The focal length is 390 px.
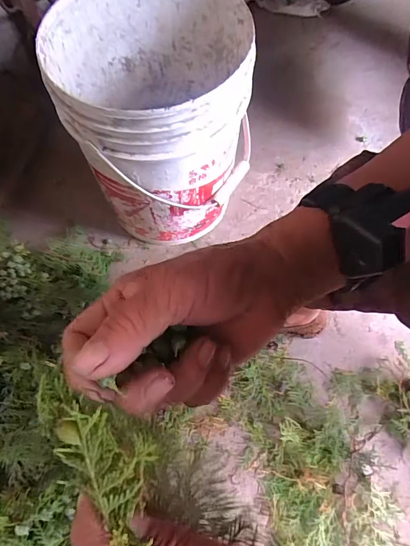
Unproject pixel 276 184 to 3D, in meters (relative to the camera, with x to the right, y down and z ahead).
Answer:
(0.149, -0.185, 0.811)

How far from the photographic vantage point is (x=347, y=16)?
0.899m

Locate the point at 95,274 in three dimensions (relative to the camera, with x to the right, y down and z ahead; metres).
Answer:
(-0.204, 0.003, 0.717)

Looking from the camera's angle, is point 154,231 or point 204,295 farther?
point 154,231

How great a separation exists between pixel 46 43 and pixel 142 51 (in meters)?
0.178

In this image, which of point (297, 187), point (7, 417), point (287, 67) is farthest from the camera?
point (287, 67)

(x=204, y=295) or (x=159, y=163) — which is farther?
(x=159, y=163)

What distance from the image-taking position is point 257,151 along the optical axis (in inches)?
32.74

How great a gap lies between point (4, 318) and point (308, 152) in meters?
0.669

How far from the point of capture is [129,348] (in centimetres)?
17.1

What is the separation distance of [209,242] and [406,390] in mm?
430

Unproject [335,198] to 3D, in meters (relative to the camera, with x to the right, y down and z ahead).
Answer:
(0.076, -0.043, 0.226)

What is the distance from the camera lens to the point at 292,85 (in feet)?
2.893

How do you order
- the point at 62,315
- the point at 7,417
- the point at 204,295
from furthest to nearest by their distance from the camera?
the point at 62,315 → the point at 7,417 → the point at 204,295

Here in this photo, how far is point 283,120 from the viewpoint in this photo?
85.3cm

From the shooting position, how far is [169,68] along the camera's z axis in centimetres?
67.6

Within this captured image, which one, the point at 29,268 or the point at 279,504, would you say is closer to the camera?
the point at 279,504

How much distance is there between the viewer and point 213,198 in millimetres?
663

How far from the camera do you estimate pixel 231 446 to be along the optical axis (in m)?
0.620

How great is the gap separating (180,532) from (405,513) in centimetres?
54.9

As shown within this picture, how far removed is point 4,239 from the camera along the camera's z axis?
765 millimetres

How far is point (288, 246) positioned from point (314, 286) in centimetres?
3.1

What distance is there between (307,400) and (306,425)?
0.041 m
